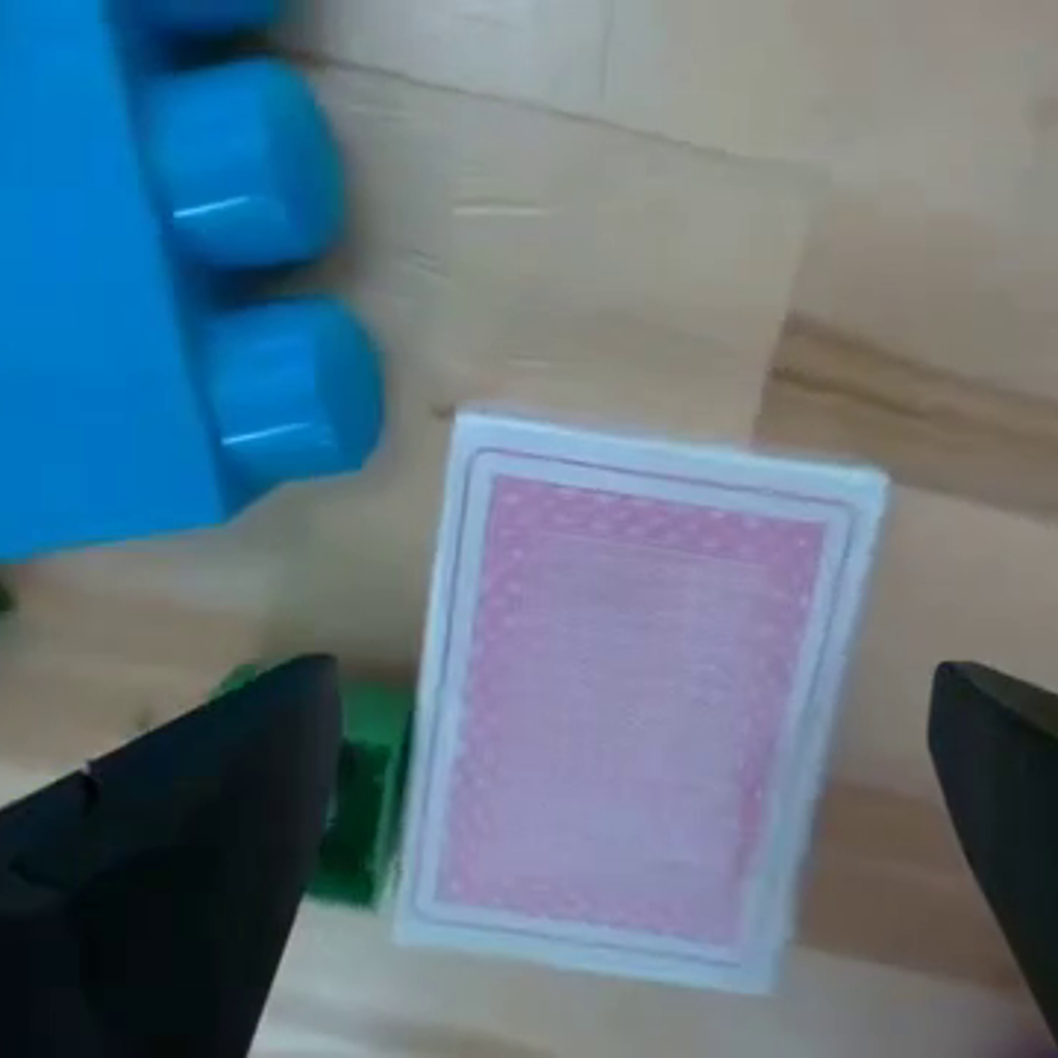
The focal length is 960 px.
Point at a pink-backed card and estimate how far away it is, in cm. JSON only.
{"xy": [639, 592], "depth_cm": 14.8}
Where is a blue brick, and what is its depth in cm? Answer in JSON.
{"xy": [54, 268], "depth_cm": 12.6}
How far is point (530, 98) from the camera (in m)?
0.15
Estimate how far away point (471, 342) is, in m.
0.16
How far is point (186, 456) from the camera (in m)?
0.13
